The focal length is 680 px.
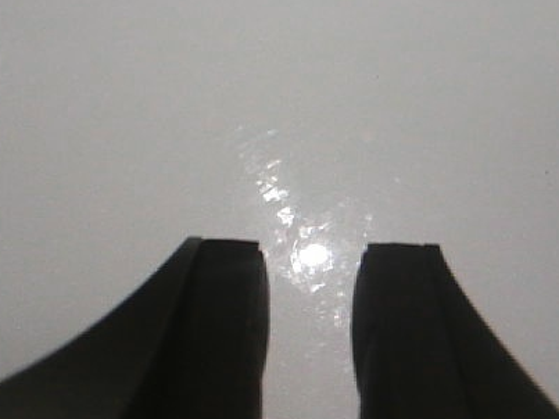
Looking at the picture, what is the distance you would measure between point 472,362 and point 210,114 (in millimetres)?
421

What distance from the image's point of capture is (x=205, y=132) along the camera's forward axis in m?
0.48

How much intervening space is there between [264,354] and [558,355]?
296 mm

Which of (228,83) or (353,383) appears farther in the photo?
(228,83)

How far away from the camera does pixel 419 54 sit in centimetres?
48.3

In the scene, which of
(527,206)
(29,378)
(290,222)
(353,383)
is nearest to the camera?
(29,378)

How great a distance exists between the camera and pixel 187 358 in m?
0.09

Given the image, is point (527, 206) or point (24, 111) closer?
point (527, 206)

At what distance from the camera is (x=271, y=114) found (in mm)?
480

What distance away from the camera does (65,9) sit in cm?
59.2

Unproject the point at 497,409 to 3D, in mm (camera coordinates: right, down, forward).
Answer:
(25, 22, 79)

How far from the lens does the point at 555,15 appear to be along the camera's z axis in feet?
1.56

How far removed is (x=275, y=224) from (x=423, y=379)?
1.144 ft

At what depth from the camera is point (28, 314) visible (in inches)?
17.09

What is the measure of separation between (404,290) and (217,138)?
0.39m

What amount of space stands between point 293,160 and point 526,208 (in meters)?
0.15

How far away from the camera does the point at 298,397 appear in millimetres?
373

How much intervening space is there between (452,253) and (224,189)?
0.506 ft

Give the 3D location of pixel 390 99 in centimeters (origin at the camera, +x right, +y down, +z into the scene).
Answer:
(7.7, -7.7, 46.6)

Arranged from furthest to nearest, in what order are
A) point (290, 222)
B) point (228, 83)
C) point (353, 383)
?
point (228, 83) → point (290, 222) → point (353, 383)

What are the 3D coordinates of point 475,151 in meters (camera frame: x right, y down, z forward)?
(0.125, -0.037, 0.430)

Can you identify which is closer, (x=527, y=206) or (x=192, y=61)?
(x=527, y=206)

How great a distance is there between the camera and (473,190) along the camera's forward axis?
41.6 centimetres
